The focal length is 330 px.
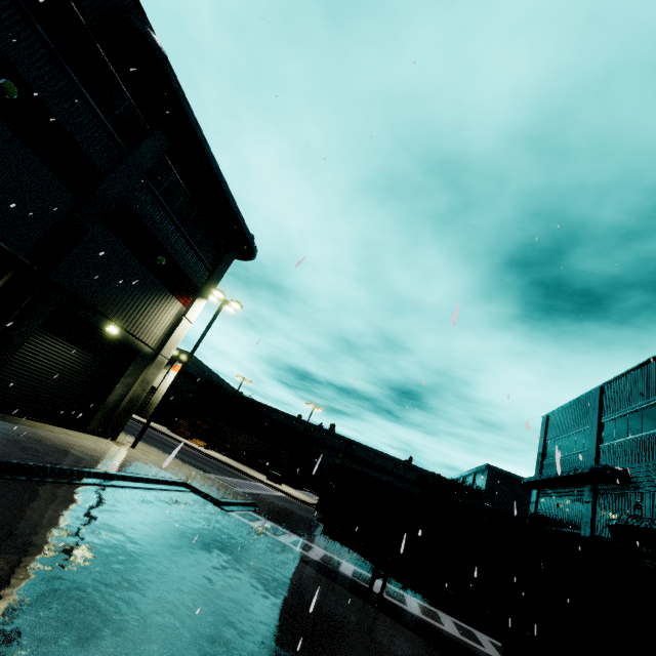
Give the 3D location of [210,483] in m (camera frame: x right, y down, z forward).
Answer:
(-6.38, 8.44, 17.83)

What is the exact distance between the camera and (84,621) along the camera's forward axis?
4344 mm

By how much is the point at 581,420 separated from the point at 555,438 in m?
3.98

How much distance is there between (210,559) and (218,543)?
5.04ft

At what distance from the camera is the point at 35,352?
42.7 ft

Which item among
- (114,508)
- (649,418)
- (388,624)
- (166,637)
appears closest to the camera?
(166,637)

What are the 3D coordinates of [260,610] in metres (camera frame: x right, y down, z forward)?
(-1.40, 5.90, 6.86)

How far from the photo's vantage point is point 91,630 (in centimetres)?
424

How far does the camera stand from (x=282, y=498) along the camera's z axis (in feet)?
94.5

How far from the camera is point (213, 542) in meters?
9.63

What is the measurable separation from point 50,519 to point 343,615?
7355mm

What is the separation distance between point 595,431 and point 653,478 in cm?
575

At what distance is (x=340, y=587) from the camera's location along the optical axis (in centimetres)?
1090

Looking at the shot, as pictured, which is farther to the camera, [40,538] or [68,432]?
[68,432]

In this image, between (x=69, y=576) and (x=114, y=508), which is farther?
(x=114, y=508)

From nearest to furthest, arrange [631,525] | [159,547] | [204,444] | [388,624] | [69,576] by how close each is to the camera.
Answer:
1. [69,576]
2. [159,547]
3. [388,624]
4. [631,525]
5. [204,444]

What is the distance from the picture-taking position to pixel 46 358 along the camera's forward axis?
13477 mm

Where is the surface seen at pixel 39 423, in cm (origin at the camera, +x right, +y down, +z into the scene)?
(-1168, 388, 1327)

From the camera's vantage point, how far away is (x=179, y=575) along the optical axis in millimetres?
6758

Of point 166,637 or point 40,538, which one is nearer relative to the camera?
point 166,637

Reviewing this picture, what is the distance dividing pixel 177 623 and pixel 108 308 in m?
13.6

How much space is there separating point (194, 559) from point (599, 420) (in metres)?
24.5

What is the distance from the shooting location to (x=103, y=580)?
213 inches
